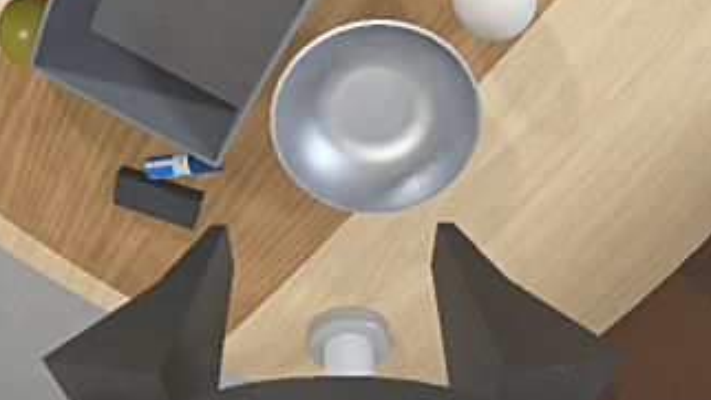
State the gripper-frame displacement from the fingertips to the ball located at 20,25.
left: 212 millimetres; up: 29 millimetres; forward: 181 millimetres
In gripper-forward terms, how far away is the block located at 157,197 from the tips?
~214 millimetres
Which is nearer to the fingers' tips: point 553,257 or the bowl located at 376,116?
the bowl located at 376,116
What lateral offset separates point 144,9 from the gripper's fingertips?
left: 135 millimetres
Would the gripper still be short of point 144,9 after advancing 100 millimetres in the direction it points?
yep
Determine the axial distance between the fingertips and the battery located at 177,166.
~214 millimetres
You're trying to reach the block located at 157,197. Move left or right?
left
